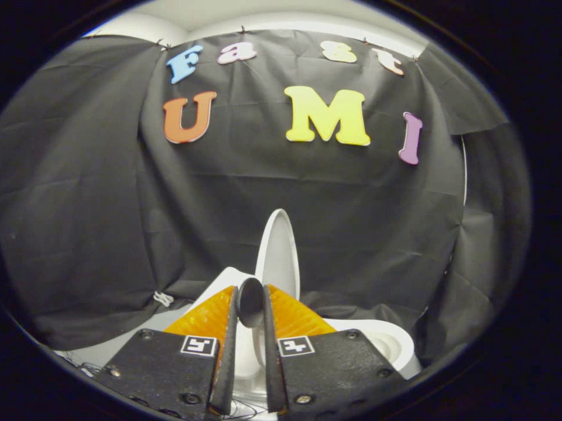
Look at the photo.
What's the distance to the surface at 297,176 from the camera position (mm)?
About 890 mm.

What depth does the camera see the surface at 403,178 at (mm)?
Maybe 838 mm.

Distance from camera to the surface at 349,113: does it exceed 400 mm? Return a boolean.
true

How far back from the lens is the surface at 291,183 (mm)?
Its depth is about 904 mm.

